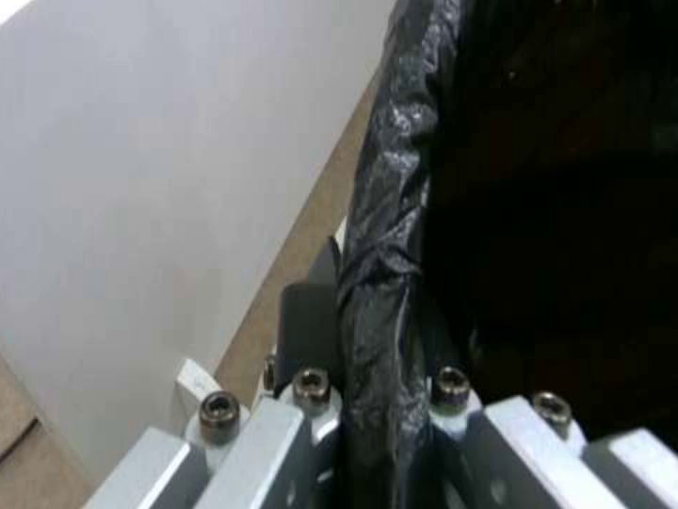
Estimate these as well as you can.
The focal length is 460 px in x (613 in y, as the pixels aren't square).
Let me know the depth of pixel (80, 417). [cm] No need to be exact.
approx. 33 cm

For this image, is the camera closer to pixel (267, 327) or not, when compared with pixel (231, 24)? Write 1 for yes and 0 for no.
0

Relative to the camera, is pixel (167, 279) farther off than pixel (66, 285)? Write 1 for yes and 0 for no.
1

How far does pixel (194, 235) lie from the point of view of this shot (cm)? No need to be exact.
approx. 41 cm

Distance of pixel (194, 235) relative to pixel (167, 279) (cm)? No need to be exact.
approx. 4 cm

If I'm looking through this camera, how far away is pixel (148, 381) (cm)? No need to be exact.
approx. 40 cm

